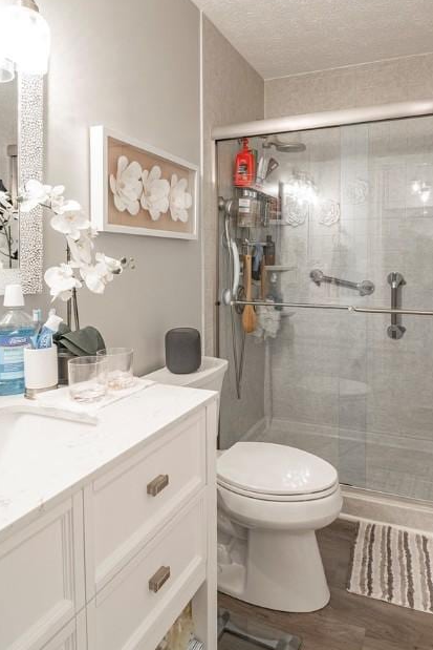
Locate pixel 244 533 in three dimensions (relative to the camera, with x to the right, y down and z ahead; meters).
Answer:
(0.11, 0.78, 1.89)

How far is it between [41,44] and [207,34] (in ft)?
4.24

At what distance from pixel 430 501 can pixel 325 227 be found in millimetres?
1348

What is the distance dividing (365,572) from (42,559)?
1.69 meters

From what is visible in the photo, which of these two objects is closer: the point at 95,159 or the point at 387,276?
the point at 95,159

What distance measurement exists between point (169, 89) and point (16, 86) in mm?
855

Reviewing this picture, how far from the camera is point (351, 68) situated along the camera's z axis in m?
2.76

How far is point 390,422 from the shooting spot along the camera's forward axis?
7.87 feet

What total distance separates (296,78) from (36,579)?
9.51 ft

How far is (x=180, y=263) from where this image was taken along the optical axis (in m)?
2.12

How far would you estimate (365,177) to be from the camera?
7.56ft

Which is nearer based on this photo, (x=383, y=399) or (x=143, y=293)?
(x=143, y=293)

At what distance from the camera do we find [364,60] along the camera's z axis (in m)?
2.69

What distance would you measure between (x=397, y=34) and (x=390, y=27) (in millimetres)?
83

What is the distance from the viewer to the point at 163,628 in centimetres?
107

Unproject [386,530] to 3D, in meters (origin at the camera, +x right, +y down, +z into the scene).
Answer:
(0.78, 0.95, 2.35)

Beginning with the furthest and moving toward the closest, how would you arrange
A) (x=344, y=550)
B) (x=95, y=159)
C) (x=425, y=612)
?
1. (x=344, y=550)
2. (x=425, y=612)
3. (x=95, y=159)

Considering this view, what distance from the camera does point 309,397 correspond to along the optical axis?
8.27 feet

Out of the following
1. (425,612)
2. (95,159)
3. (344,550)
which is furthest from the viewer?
(344,550)

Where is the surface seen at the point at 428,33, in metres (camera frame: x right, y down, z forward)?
(1.00, -1.37, 2.38)

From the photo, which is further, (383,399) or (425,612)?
(383,399)

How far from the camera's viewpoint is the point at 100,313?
1.61 meters

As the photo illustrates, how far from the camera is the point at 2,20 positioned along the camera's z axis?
1.18 m
